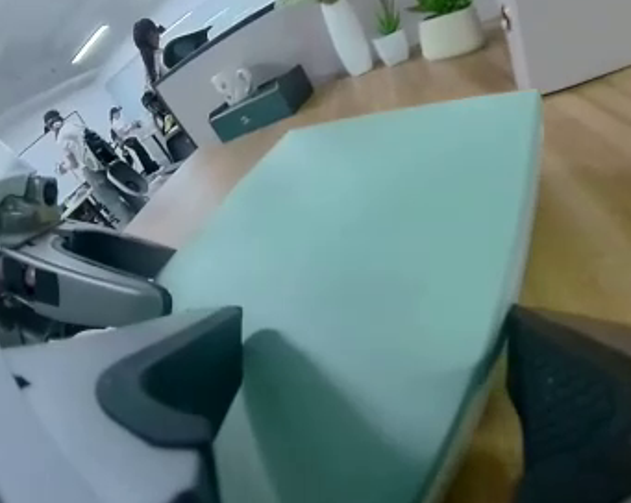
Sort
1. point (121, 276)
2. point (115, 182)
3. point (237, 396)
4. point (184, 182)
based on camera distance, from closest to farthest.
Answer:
point (237, 396) < point (121, 276) < point (184, 182) < point (115, 182)

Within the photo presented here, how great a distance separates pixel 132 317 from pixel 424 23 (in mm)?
555

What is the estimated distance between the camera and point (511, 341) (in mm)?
67

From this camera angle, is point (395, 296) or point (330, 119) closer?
point (395, 296)

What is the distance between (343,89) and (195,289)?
1.740ft

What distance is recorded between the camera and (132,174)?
2.449 meters

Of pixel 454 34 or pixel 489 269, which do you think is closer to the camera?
pixel 489 269

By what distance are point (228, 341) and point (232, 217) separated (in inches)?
3.37

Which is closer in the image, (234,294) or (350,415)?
(350,415)

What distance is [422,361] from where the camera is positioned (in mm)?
67

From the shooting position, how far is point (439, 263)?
8.1 centimetres

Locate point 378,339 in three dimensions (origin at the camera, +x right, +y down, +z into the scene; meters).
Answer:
(0.016, 0.025, 0.077)

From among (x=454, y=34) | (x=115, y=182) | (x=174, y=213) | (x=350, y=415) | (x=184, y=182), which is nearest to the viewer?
(x=350, y=415)

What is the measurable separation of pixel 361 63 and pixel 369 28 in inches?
3.72

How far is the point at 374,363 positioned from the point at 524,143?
0.094 metres

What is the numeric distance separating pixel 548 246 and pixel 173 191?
0.663 metres

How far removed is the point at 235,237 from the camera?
0.143 metres

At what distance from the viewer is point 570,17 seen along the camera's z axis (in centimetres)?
12.5

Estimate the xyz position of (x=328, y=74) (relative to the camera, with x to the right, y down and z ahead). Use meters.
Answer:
(0.020, -0.448, 0.622)

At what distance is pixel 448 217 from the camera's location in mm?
88

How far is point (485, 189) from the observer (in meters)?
0.085

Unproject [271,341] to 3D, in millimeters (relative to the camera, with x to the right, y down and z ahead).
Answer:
(-16, 31, 101)

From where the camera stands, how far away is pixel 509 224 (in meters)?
0.074
